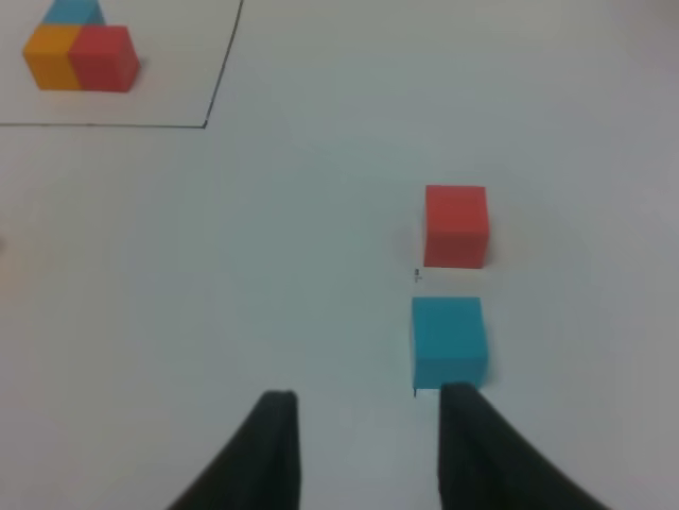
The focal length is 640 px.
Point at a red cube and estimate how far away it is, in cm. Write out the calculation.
Location: (458, 228)
Opposite edges: (456, 267), (458, 186)
Apparent size = √((458 − 456)² + (267 − 186)²) = 81 px
Actual size ≈ 5.4 cm
Distance = focal length × actual size ÷ apparent size = 640 × 5.4 ÷ 81 = 42.7 cm
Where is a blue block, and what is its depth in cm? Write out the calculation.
Location: (449, 332)
Opposite edges: (413, 343), (486, 343)
Apparent size = 486 − 413 = 73 px
Actual size ≈ 4.1 cm
Distance = focal length × actual size ÷ apparent size = 640 × 4.1 ÷ 73 = 35.9 cm
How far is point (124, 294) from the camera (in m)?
0.433
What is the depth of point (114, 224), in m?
0.472
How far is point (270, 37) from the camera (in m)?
0.617
